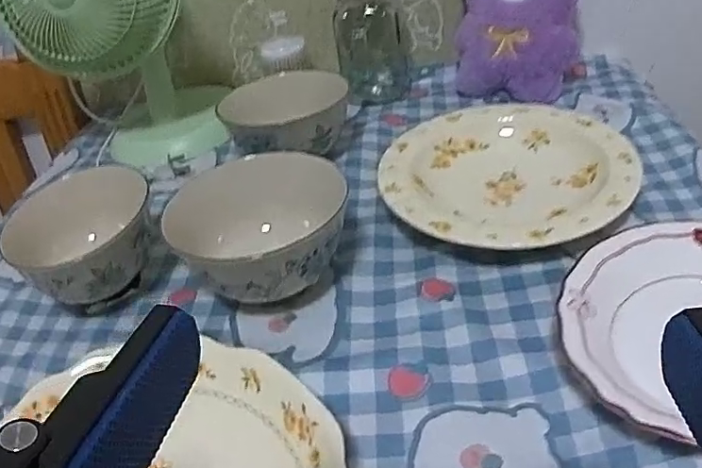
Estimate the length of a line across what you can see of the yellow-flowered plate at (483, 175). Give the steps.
Physical span ≈ 20.0 cm
Edge pixels: (378, 177), (641, 177)
Span in pixels = 641 − 378 = 263 px
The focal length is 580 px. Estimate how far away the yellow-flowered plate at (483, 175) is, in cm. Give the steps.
Distance = focal length × physical span ÷ span in pixels = 580 × 20.0 ÷ 263 = 44.1 cm
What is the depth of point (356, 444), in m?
0.272
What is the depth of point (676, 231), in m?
0.358
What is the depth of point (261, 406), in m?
0.274
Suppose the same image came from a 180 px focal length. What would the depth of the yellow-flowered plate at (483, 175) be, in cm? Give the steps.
Distance = focal length × physical span ÷ span in pixels = 180 × 20.0 ÷ 263 = 13.7 cm
